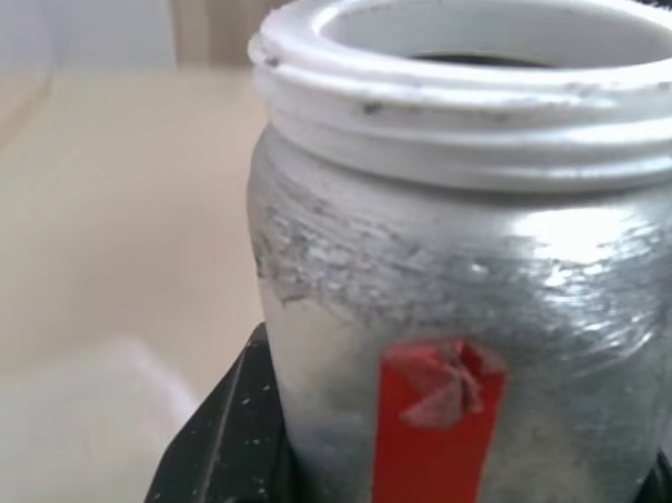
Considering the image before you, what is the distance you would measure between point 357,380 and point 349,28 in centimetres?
3.7

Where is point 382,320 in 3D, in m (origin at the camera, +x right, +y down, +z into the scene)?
(0.004, 0.006, 0.054)

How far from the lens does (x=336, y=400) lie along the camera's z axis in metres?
0.06

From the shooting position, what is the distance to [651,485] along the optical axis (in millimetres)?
59

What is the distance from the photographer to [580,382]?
52mm

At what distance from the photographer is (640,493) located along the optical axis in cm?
6.1

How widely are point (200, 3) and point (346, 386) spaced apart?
2.958 feet

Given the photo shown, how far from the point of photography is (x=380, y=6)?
0.07m

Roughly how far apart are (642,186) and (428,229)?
0.064ft

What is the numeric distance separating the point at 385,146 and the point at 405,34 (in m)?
0.02

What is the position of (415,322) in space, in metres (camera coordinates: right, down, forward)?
(0.007, 0.006, 0.053)

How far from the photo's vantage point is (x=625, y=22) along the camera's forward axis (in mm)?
63

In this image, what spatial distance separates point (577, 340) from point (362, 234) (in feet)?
0.07

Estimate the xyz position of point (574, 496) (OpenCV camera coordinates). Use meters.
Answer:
(0.023, 0.024, 0.056)

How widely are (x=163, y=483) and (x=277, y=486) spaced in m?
0.01

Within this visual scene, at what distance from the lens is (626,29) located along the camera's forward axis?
0.06m

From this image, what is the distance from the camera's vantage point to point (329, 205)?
0.06 m

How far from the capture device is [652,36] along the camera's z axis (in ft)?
0.20
